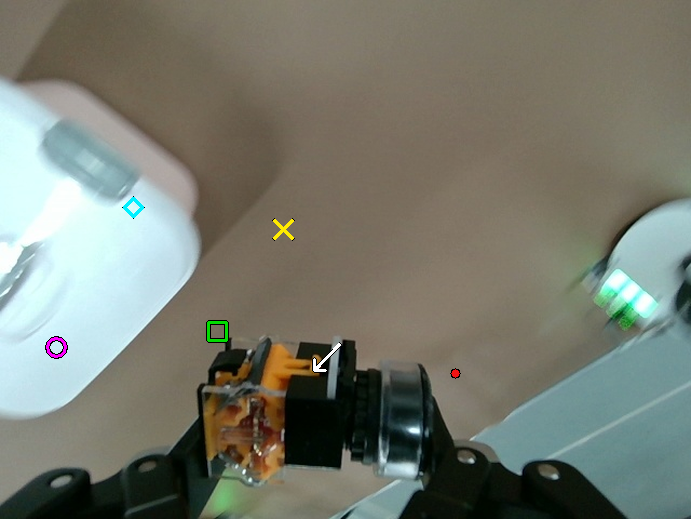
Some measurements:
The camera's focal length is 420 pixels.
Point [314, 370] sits 0.124 meters from the camera.
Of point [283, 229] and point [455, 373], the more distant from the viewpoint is point [455, 373].
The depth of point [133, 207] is 0.345 meters.
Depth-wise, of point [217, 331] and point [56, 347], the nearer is point [56, 347].
